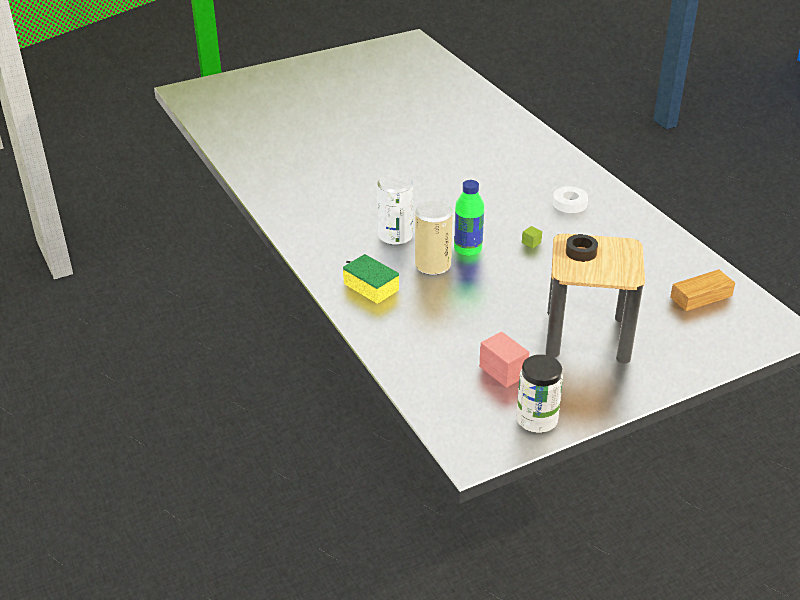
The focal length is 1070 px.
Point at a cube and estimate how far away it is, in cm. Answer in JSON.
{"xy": [532, 237], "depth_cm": 198.8}
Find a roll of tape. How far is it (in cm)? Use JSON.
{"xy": [574, 202], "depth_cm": 209.3}
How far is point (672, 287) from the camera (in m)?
1.866
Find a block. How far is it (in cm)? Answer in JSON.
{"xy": [502, 358], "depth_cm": 167.5}
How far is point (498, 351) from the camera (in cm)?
168.9
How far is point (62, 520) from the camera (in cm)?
253.3
